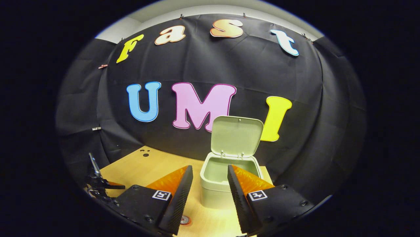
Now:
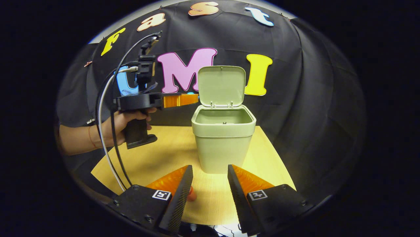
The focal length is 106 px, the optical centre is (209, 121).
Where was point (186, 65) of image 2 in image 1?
[201, 101]
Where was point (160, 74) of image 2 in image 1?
[173, 106]
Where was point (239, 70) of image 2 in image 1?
[256, 123]
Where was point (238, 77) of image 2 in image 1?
[254, 130]
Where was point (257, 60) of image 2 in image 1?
[276, 103]
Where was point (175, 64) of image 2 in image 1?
[190, 98]
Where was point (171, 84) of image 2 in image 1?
[183, 118]
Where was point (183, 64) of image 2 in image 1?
[198, 100]
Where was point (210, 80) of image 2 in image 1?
[225, 130]
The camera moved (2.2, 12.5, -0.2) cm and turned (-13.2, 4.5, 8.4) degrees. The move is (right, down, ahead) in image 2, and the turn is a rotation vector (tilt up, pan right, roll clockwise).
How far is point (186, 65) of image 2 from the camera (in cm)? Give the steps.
Same point in image 1: (201, 101)
Lens distortion: too large to triangulate
Depth by eye ≈ 49.3 cm
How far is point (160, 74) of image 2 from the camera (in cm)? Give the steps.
Same point in image 1: (173, 106)
Lens distortion: too large to triangulate
Depth by eye ≈ 52.1 cm
